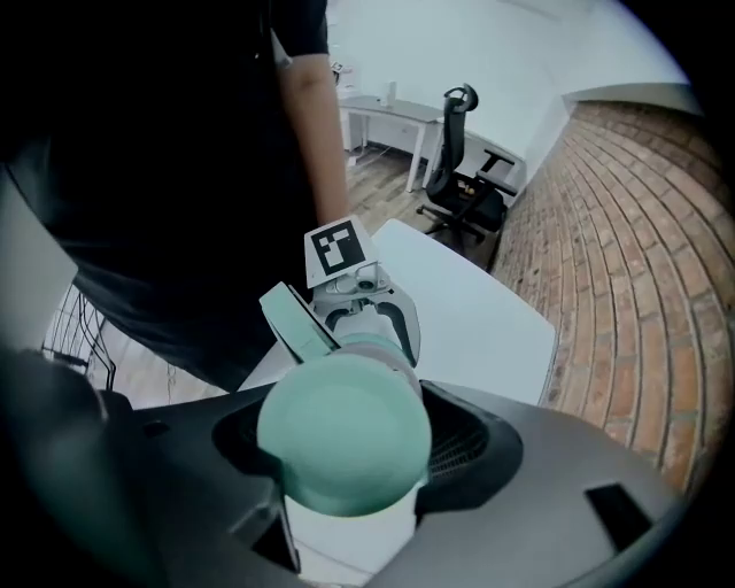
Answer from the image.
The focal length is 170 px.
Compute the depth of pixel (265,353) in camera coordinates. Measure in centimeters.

33.1 cm

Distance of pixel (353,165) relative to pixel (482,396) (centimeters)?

248.5 cm

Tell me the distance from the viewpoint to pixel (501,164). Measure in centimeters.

122.7 cm

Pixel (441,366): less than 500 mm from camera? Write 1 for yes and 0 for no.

1

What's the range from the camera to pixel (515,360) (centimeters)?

32.2 cm

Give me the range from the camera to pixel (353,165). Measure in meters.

1.857 m

